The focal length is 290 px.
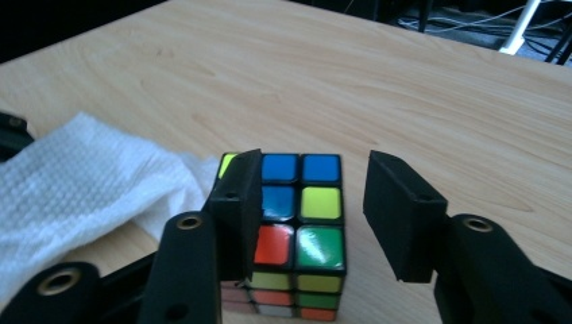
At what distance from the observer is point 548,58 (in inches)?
38.55

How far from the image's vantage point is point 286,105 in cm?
25.4

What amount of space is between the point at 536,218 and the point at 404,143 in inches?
3.41

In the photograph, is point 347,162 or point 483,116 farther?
point 483,116

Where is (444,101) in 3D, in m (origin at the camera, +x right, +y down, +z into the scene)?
(0.133, -0.050, 0.243)

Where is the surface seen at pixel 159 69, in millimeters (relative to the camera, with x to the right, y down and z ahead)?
(-135, -99, 313)

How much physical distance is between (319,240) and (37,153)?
147 millimetres

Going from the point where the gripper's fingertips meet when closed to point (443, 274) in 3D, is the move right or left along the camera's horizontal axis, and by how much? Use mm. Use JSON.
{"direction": "right", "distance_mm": 29}

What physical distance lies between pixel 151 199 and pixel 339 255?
11.0cm

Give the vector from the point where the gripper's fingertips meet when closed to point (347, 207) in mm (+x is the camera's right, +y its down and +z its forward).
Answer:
(29, 21, 67)

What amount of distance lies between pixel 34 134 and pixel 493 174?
35.7 centimetres

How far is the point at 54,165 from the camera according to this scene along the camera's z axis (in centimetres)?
14.6

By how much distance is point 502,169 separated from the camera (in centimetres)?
19.2

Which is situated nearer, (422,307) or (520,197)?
(422,307)

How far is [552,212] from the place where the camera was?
16.8 centimetres

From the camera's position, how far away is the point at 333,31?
346 millimetres

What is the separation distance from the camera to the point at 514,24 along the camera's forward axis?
1451 mm

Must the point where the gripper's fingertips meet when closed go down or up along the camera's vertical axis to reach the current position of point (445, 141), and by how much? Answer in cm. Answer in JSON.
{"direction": "up", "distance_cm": 2.2}

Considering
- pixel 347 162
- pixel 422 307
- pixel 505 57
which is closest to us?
pixel 422 307

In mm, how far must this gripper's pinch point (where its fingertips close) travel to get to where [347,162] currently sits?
99

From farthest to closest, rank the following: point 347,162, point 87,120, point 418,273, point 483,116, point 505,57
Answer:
point 505,57
point 483,116
point 347,162
point 87,120
point 418,273

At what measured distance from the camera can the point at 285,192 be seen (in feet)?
0.345

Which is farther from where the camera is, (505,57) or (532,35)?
(532,35)

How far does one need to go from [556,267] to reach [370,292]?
9.5 centimetres

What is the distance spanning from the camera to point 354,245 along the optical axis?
0.163 meters

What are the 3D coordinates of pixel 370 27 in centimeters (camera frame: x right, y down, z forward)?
(10.1, -16.0, 34.8)

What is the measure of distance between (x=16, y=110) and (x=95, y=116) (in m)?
0.087
